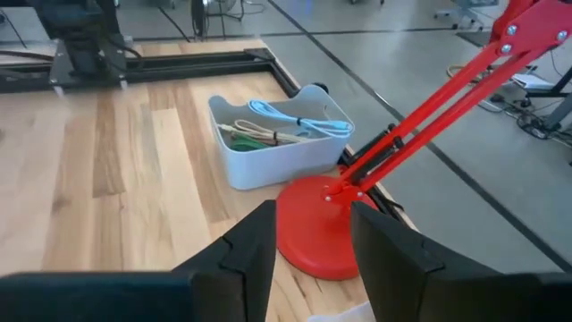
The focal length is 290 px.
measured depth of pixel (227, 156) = 381 mm
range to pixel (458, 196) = 1850 mm
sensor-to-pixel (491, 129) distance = 2474 mm
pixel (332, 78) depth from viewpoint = 2794 mm
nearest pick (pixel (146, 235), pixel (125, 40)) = pixel (146, 235)
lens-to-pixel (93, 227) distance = 352 mm
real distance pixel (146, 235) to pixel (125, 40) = 507 mm
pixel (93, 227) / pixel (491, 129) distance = 2923 mm
